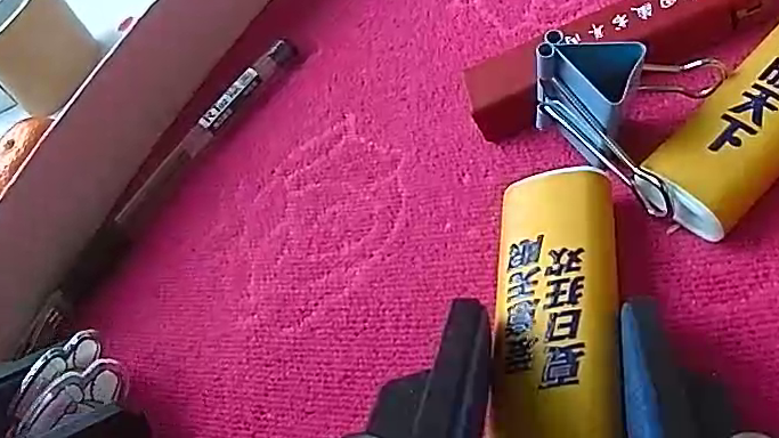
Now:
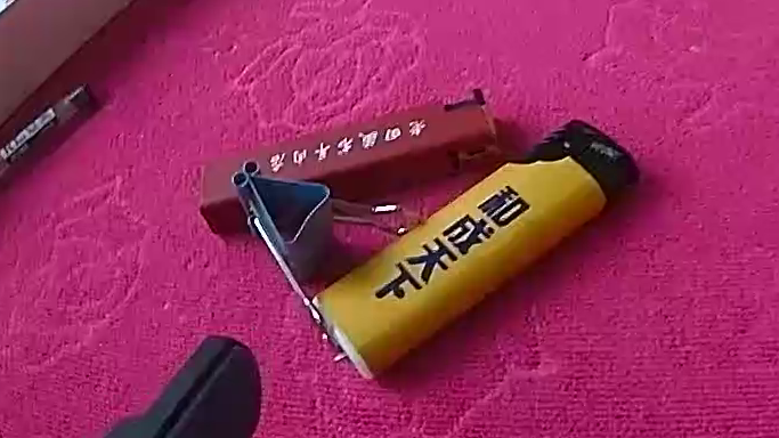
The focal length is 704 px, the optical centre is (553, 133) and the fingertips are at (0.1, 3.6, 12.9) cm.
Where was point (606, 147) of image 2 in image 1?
out of view
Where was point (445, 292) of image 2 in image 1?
out of view
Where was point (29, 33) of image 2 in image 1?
[206, 2]
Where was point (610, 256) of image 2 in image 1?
out of view
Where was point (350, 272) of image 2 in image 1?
[671, 135]
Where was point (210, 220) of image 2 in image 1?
[484, 126]
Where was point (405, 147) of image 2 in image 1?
[685, 12]
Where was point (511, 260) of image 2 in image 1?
out of view
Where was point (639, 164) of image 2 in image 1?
out of view
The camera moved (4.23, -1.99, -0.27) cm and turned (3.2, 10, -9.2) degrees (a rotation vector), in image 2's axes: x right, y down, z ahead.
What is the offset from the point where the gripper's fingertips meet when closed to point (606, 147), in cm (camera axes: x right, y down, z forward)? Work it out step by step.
Match in image 1: out of view, so can't triangulate
Depth by eye ~ 16.6 cm
Right of the camera = (x - centre x) * depth / focal length = (606 - 553) * 16.6 / 704 = 1.2 cm
Down from the camera = (y - centre y) * depth / focal length = (147 - 133) * 16.6 / 704 = 0.3 cm
From the fingertips = (right, down, depth) - fingertips = (1.2, 0.3, 16.6) - (0.1, 3.6, 12.9) = (1.1, -3.3, 3.7) cm
Between the fingers? no
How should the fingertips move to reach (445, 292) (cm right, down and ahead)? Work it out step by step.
Match in image 1: out of view, so can't triangulate
Depth by eye ~ 14.1 cm
Right of the camera = (x - centre x) * depth / focal length = (445 - 553) * 14.1 / 704 = -2.2 cm
Down from the camera = (y - centre y) * depth / focal length = (292 - 133) * 14.1 / 704 = 3.2 cm
From the fingertips = (right, down, depth) - fingertips = (-2.2, 3.2, 14.1) - (0.1, 3.6, 12.9) = (-2.3, -0.4, 1.2) cm
Between the fingers? maybe
